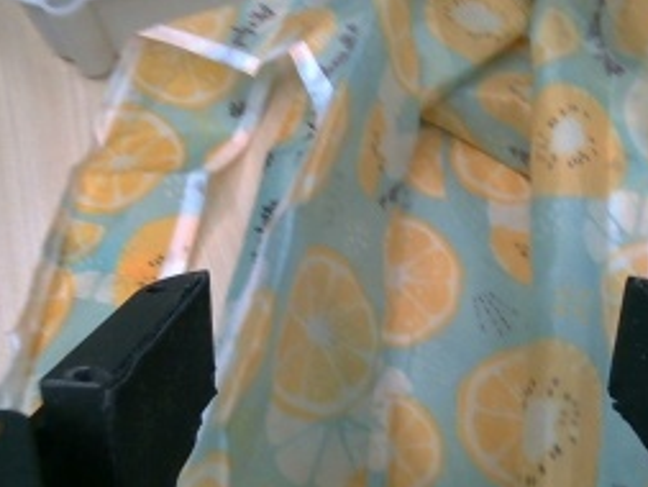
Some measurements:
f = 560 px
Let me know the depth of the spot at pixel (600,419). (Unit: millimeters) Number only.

138

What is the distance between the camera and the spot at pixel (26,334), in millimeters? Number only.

196

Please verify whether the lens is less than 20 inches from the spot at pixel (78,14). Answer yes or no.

yes

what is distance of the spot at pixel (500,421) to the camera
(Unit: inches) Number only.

7.1

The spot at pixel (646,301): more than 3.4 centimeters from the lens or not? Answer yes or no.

yes

